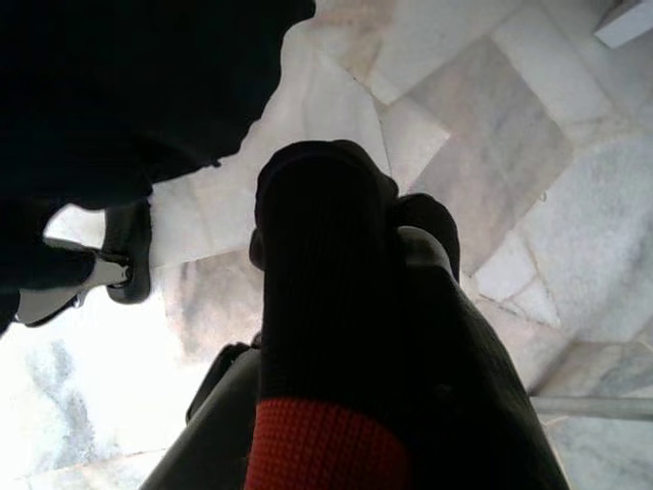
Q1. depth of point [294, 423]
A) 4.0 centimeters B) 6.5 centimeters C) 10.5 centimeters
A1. B

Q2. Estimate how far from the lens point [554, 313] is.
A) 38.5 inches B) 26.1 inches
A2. B

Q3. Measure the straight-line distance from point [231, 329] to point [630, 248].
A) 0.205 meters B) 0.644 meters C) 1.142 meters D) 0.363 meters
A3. B

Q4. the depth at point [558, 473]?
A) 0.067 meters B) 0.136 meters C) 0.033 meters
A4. A

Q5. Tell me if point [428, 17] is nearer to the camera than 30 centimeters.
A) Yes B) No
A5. B

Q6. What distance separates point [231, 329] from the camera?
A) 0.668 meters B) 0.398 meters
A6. A

